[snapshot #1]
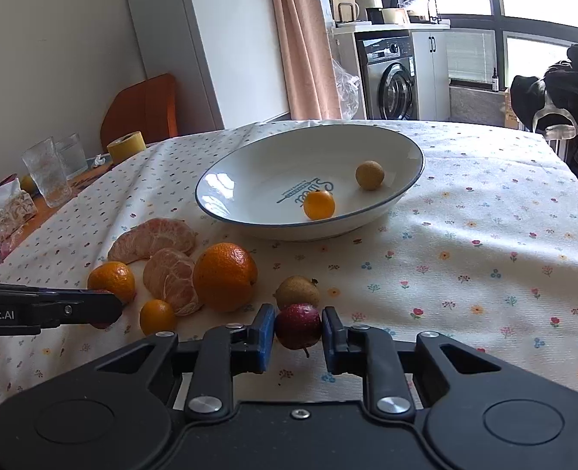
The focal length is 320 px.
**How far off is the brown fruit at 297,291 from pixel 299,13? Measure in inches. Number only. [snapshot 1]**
50.0

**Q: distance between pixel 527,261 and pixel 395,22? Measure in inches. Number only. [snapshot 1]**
79.1

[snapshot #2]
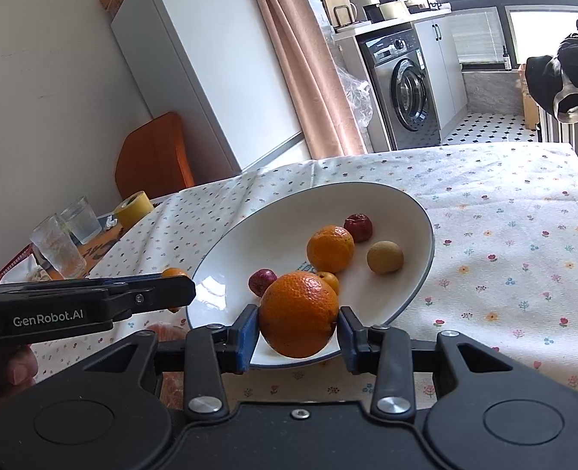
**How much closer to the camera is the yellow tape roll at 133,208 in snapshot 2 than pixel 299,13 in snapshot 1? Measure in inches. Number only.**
18.7

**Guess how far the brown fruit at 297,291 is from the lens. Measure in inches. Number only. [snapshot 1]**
7.1

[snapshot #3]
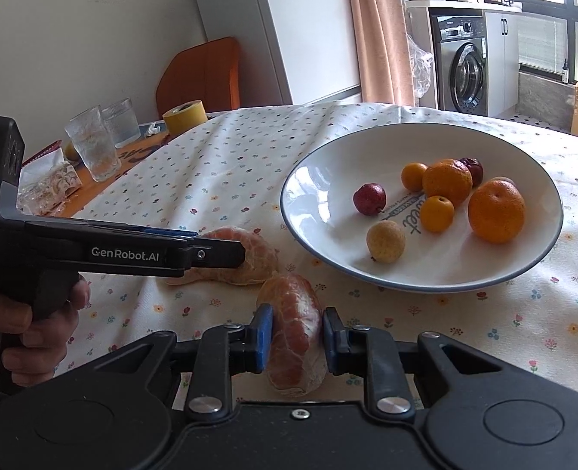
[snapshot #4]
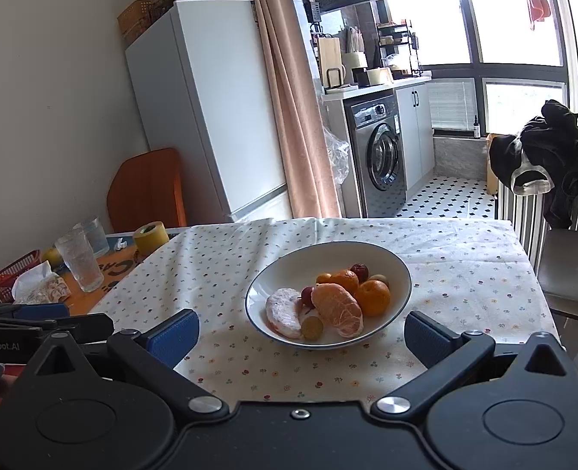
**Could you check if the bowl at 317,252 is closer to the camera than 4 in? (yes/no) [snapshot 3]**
no

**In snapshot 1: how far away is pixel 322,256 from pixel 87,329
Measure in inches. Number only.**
7.6

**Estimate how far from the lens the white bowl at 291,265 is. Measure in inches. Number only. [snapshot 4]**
18.4

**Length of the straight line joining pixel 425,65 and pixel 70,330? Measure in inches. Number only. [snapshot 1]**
95.9

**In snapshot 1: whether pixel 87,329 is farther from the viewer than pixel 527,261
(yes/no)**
yes

